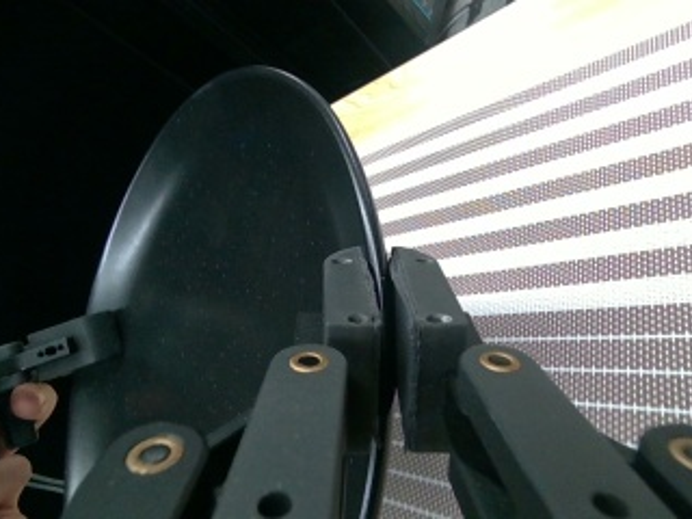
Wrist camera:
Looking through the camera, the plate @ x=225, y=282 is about 19 cm away.
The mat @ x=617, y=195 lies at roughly 20 cm from the camera.
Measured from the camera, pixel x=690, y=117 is 19 cm away.
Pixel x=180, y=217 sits 22 cm from the camera.
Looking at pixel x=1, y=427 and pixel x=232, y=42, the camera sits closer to pixel x=1, y=427.
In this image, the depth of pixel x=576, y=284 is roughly 20 cm.
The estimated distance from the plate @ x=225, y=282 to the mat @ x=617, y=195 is 17 cm.
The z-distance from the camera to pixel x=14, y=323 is 106 cm.
